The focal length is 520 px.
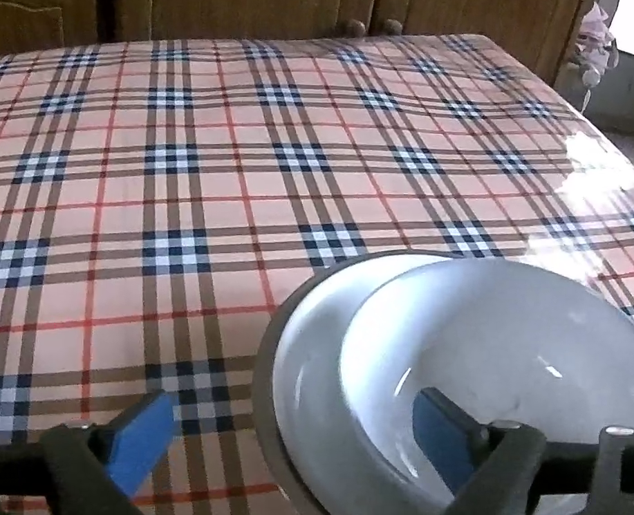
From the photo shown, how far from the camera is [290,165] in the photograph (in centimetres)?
38.2

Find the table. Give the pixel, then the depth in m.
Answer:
(185, 195), 0.337 m

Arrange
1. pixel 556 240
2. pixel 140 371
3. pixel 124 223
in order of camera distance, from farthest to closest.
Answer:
1. pixel 556 240
2. pixel 124 223
3. pixel 140 371

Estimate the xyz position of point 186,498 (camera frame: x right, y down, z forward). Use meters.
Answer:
(-0.055, 0.102, 0.196)

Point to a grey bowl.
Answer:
[312,362]

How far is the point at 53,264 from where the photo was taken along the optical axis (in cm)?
27.6

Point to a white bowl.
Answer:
(505, 362)

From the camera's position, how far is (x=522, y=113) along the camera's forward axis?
0.53 m

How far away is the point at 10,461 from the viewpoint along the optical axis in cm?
8.1

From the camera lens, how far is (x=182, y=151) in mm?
374

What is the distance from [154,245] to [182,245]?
0.056 feet

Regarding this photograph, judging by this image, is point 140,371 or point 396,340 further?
point 140,371

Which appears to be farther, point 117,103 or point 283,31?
point 283,31

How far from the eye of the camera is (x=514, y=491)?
0.241ft

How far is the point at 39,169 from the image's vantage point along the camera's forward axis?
0.34 meters

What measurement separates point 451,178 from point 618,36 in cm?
166.3

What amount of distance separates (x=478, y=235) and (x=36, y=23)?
2.121 feet

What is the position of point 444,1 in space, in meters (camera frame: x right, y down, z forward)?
(0.196, -0.391, 0.702)

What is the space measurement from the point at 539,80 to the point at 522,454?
0.65 metres

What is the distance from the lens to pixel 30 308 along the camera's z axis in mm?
251
